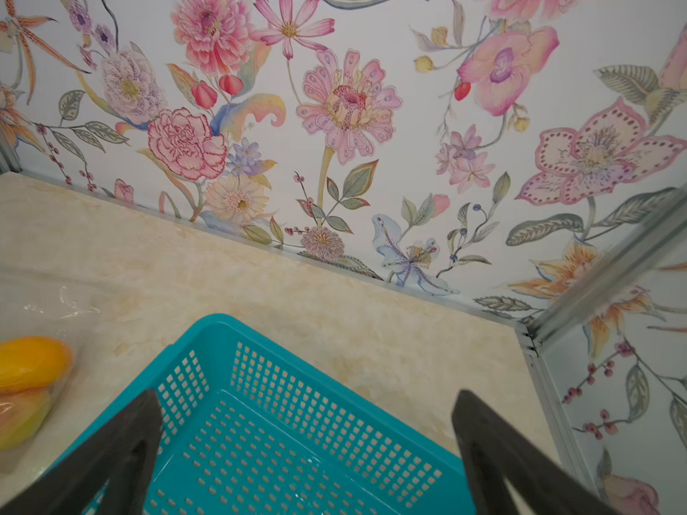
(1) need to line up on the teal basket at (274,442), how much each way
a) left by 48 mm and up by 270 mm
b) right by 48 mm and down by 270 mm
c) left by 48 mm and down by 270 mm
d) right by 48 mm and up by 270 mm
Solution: c
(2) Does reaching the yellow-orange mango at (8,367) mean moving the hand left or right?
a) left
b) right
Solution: a
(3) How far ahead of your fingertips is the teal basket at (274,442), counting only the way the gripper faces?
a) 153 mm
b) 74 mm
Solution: a
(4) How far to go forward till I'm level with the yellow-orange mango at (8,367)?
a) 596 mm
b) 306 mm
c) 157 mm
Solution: c
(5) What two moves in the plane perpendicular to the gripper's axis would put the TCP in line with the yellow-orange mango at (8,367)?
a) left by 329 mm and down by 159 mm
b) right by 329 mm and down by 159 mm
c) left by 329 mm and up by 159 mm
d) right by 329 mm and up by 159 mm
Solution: a
